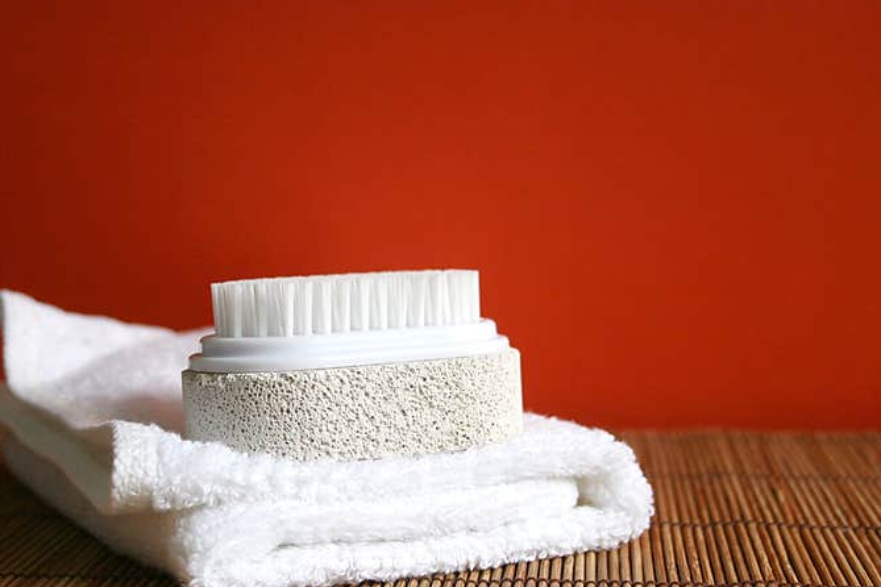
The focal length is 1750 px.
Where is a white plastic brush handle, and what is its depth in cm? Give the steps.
Pixel: (347, 349)
Opposite edges: (191, 359), (507, 338)
Apparent span = sqrt((507 - 191)^2 + (359 - 338)^2) = 317 px
Real span ≈ 9.1 cm
Distance from the camera = focal length * real span / apparent span = 1750 * 9.1 / 317 = 50.2 cm
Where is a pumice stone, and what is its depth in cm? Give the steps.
Pixel: (353, 367)
Opposite edges: (185, 370), (519, 365)
Apparent span = sqrt((519 - 185)^2 + (370 - 365)^2) = 334 px
Real span ≈ 9.6 cm
Distance from the camera = focal length * real span / apparent span = 1750 * 9.6 / 334 = 50.3 cm
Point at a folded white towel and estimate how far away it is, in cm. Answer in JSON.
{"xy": [264, 502], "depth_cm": 47.8}
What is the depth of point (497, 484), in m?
0.509
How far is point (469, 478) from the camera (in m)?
0.501
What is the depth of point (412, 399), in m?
0.504
